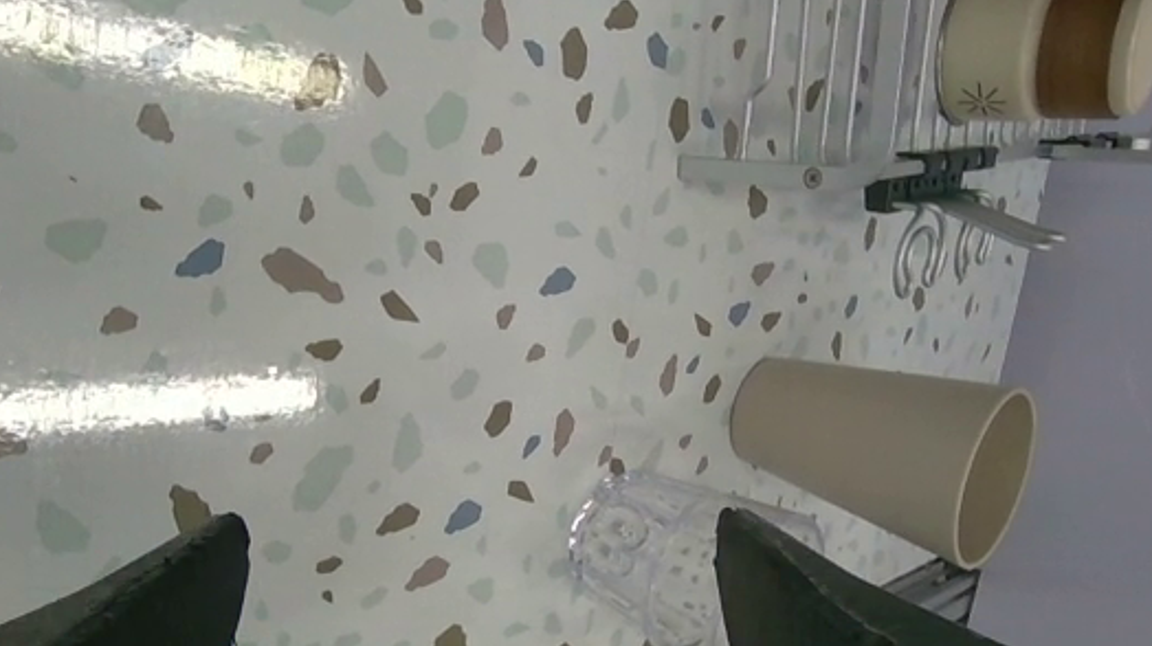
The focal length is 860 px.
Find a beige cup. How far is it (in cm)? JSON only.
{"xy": [924, 455], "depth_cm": 37.9}
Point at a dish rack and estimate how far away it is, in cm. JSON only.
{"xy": [840, 9], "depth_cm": 44.5}
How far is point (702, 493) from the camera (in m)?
0.380
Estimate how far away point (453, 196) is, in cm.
30.8
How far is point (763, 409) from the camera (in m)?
0.452
